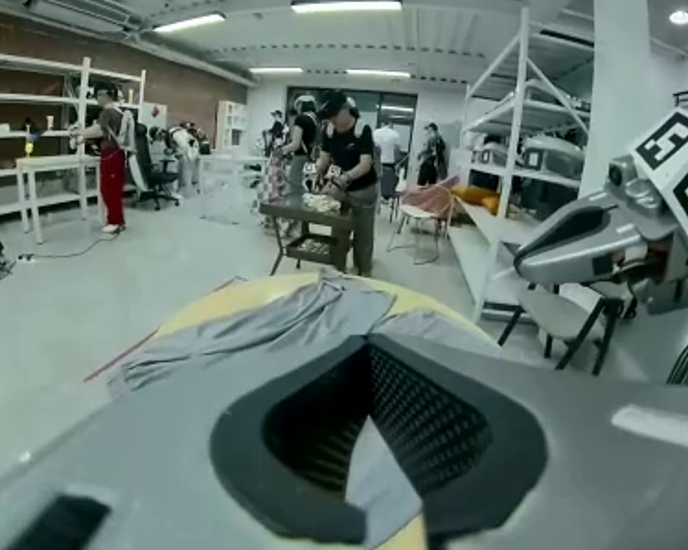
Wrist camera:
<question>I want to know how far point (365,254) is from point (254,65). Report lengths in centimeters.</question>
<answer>About 480.0cm.</answer>
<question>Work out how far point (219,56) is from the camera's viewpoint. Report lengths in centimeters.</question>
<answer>About 405.3cm.</answer>
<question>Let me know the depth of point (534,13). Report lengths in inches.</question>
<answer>About 61.5in.</answer>
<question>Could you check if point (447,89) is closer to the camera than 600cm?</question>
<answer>Yes.</answer>
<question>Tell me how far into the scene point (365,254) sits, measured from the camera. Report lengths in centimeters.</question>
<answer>About 225.3cm.</answer>
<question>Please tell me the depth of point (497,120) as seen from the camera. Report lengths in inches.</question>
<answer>About 69.4in.</answer>
